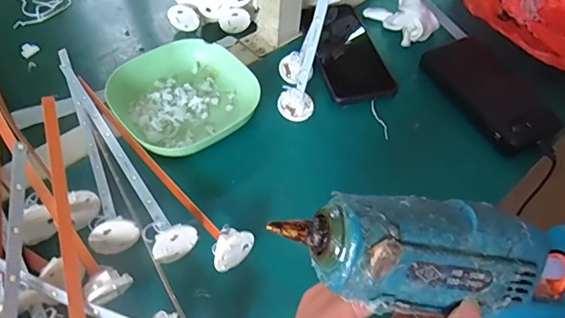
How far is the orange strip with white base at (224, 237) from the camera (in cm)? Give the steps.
Endpoints: (79, 77), (223, 272)
Real size ≈ 23.3 cm
Apparent size = √((223 − 79)² + (272 − 77)²) = 242 px
Focal length ≈ 430 px
Distance = focal length × real size ÷ apparent size = 430 × 23.3 ÷ 242 = 41.4 cm
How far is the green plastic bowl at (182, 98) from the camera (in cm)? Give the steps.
Endpoints: (127, 129), (241, 61)
Real size ≈ 14.2 cm
Apparent size = √((241 − 127)² + (129 − 61)²) = 133 px
Distance = focal length × real size ÷ apparent size = 430 × 14.2 ÷ 133 = 45.9 cm
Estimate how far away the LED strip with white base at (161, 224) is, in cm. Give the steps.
Endpoints: (67, 64), (166, 264)
Real size ≈ 22.1 cm
Apparent size = √((166 − 67)² + (264 − 64)²) = 223 px
Distance = focal length × real size ÷ apparent size = 430 × 22.1 ÷ 223 = 42.6 cm
